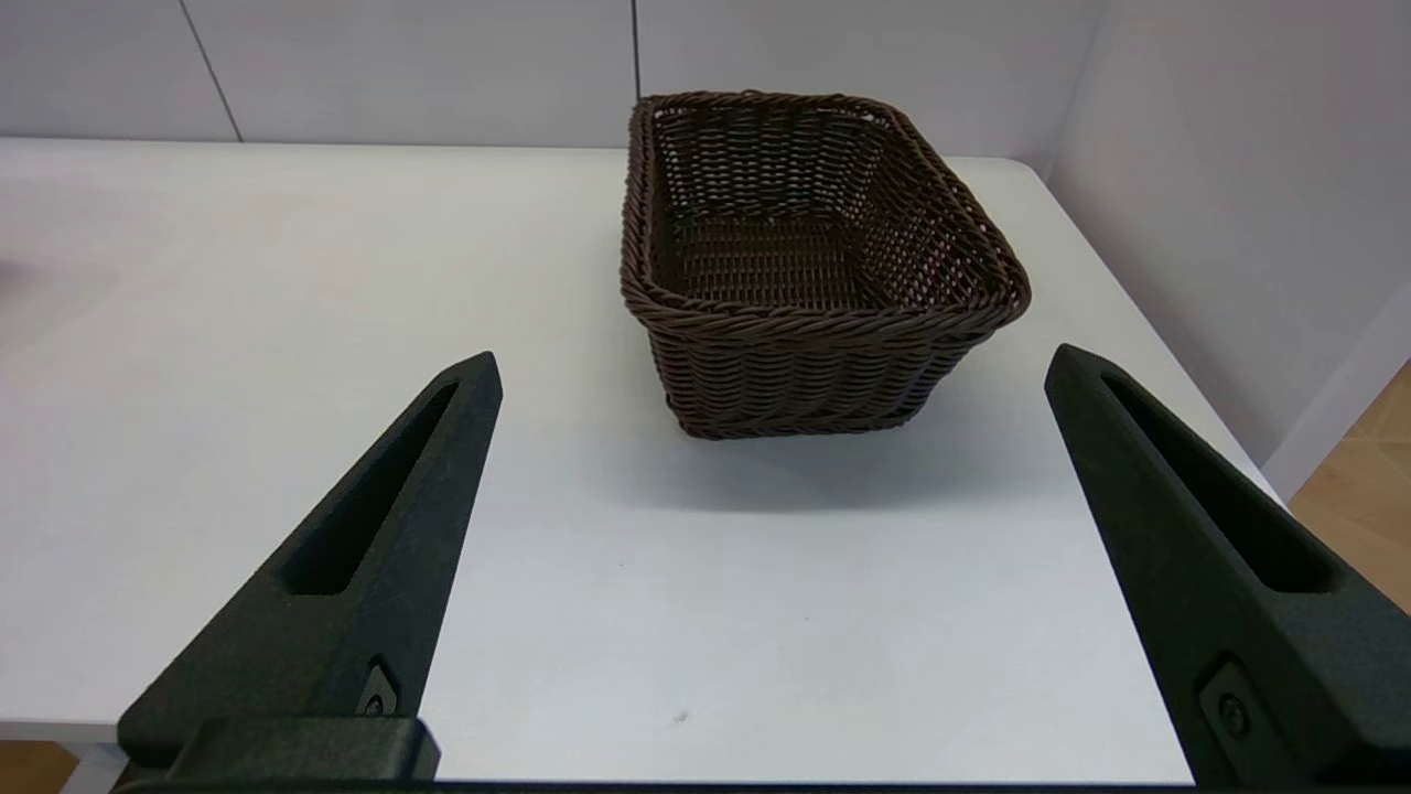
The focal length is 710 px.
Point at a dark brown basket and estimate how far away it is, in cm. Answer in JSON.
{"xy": [810, 259], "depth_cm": 53.5}
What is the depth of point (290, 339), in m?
0.461
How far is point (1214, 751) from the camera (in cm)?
8.2
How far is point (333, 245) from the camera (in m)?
0.557
